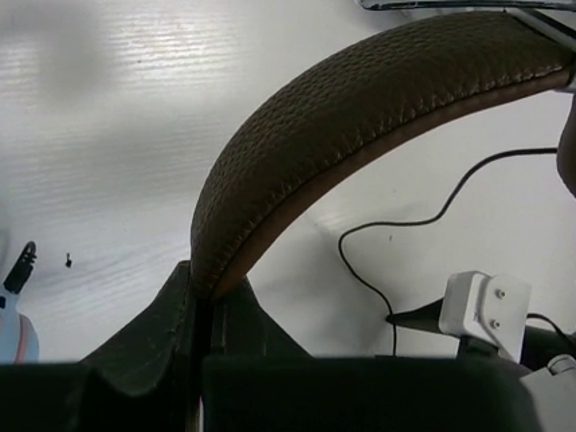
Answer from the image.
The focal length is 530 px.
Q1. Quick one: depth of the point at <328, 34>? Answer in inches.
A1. Approx. 14.7 inches

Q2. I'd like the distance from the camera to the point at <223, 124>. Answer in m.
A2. Approx. 0.339 metres

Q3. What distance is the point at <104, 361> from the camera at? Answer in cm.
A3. Approx. 7.5 centimetres

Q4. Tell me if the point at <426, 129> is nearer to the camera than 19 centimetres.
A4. Yes

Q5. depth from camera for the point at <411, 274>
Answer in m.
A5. Approx. 0.516 metres

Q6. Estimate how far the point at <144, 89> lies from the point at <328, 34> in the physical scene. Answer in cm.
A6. Approx. 14.5 centimetres

